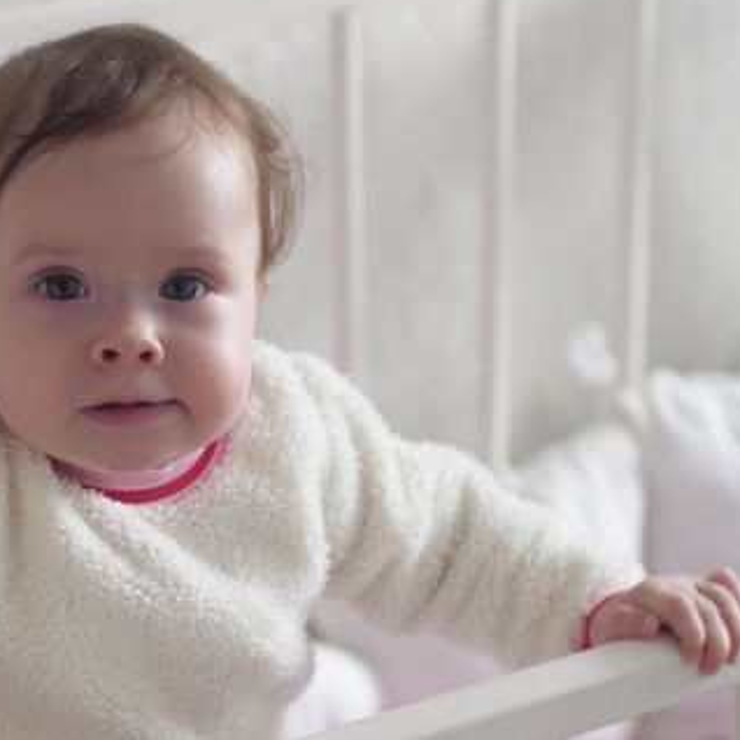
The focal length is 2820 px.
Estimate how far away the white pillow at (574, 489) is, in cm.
157.4
